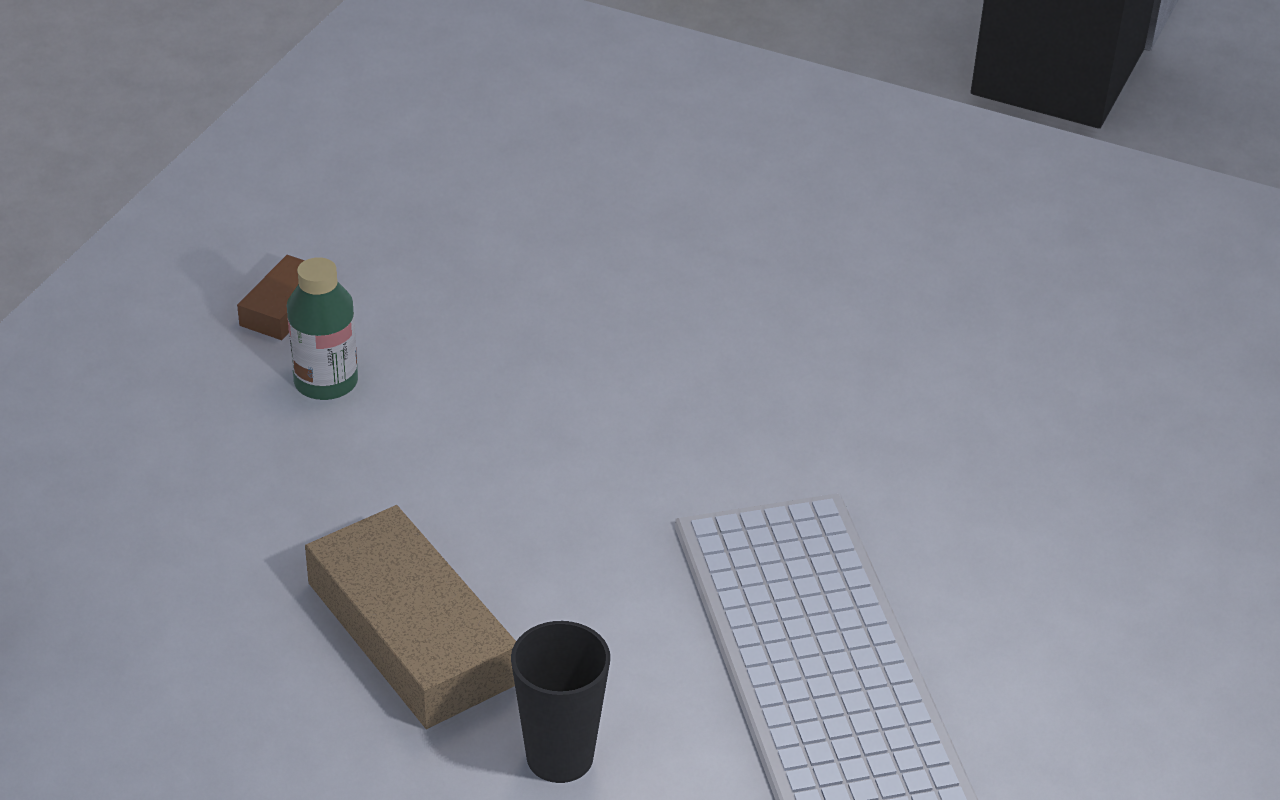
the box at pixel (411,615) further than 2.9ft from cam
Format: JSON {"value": true}
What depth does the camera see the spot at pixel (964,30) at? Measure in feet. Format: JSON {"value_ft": 11.5}
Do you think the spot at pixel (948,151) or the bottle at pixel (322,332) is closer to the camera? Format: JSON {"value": "bottle at pixel (322,332)"}
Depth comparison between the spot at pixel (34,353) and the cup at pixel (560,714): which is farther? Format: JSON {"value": "spot at pixel (34,353)"}
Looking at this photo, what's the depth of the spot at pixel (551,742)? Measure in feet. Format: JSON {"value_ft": 5.1}
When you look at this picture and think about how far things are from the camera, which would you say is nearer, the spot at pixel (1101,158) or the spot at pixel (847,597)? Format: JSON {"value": "spot at pixel (847,597)"}
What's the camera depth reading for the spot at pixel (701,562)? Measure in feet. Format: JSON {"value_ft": 5.6}
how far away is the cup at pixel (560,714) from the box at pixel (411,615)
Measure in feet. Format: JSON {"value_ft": 0.5}
